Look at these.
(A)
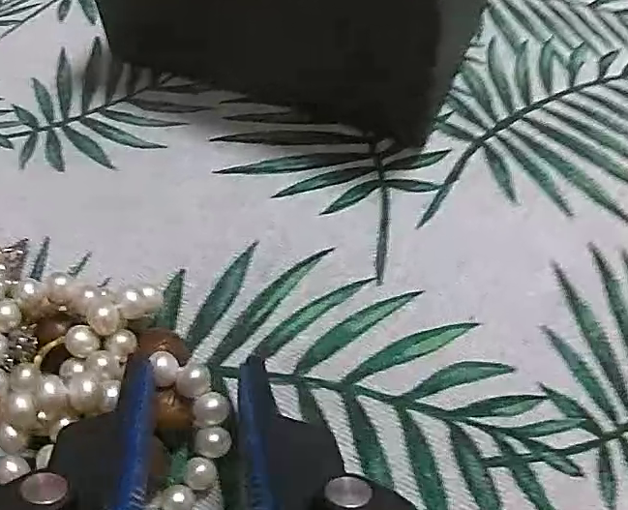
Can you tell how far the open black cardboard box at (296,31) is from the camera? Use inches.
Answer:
About 6.7 in.
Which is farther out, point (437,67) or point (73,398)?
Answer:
Point (437,67).
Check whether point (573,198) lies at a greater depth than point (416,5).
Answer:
Yes.
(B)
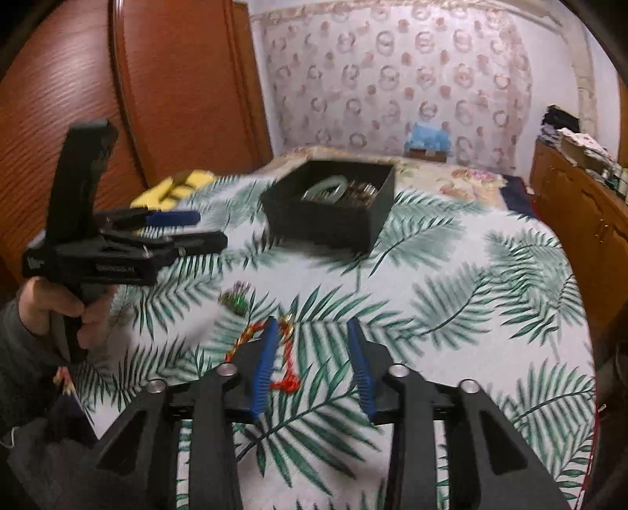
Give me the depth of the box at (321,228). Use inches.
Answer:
About 9.8 in.
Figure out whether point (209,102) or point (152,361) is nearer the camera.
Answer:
Point (152,361).
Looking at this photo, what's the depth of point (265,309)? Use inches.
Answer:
About 8.3 in.
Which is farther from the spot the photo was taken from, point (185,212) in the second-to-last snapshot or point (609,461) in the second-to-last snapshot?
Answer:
Point (185,212) in the second-to-last snapshot.
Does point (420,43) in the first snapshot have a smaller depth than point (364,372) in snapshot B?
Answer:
No.
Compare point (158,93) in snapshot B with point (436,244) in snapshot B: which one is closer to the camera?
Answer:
Point (436,244) in snapshot B.
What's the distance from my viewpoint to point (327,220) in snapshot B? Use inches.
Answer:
About 9.3 in.
